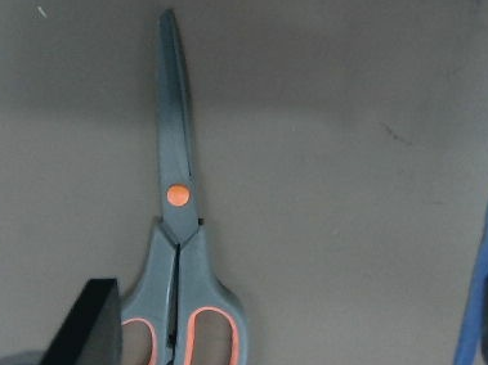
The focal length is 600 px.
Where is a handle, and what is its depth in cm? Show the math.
Position in the image: (202, 294)
Opposite edges: (178, 325), (246, 331)
Span in pixels = √((246 − 178)² + (331 − 325)²) = 68 px
Physical span ≈ 3.2 cm
Distance = focal length × physical span ÷ span in pixels = 600 × 3.2 ÷ 68 = 28.2 cm
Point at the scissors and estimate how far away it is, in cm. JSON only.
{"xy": [177, 288], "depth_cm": 27.9}
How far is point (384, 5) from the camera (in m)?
0.246
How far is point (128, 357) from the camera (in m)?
0.289
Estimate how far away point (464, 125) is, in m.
0.258
